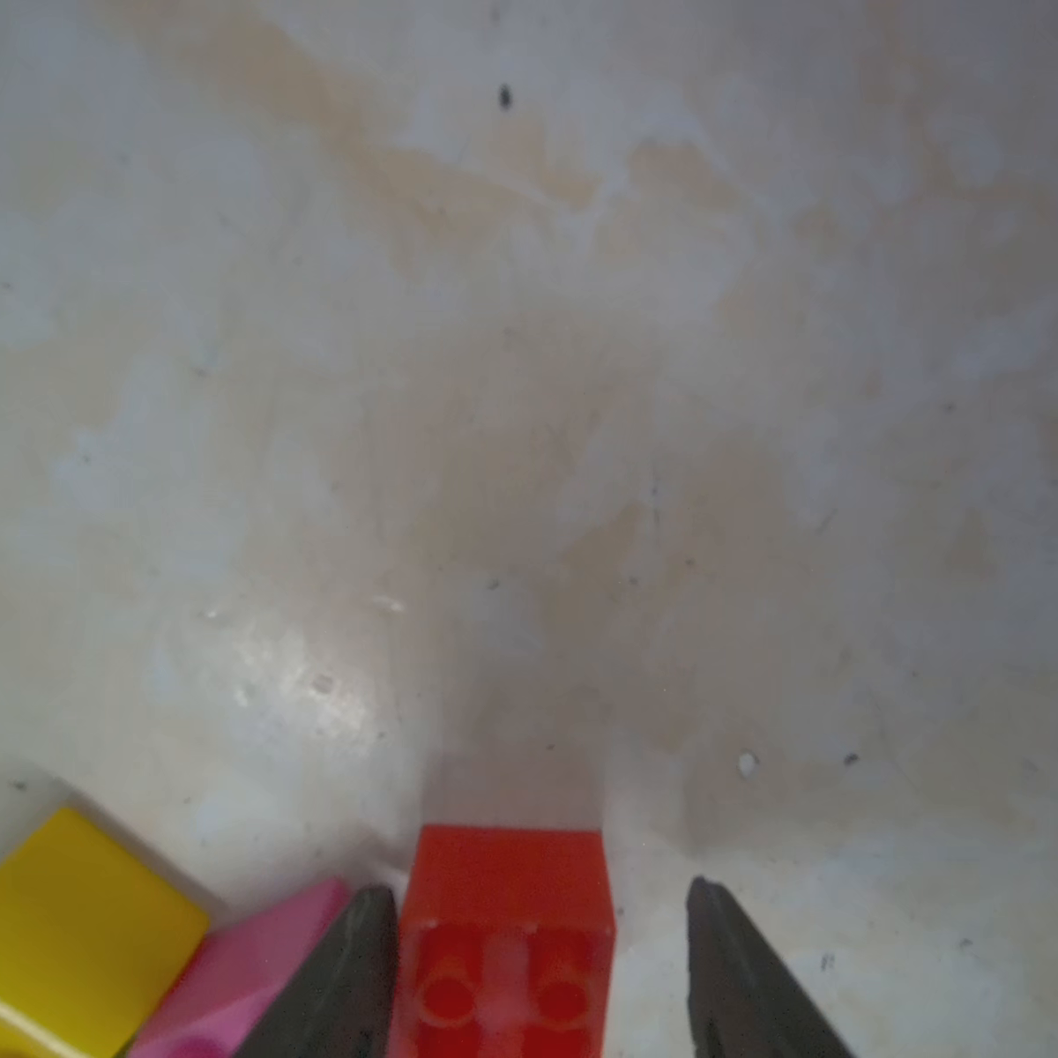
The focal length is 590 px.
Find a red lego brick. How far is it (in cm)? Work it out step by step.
Position in the image: (506, 927)
Endpoints: (399, 941), (613, 949)
Size in the image = √((613 - 399)² + (949 - 941)²) = 214 px
Actual size ≈ 3.0 cm
Depth = focal length × actual size / size in the image = 590 × 3.0 / 214 = 8.3 cm
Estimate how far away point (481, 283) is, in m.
0.08
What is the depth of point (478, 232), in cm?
7.7
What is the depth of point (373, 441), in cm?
8.5
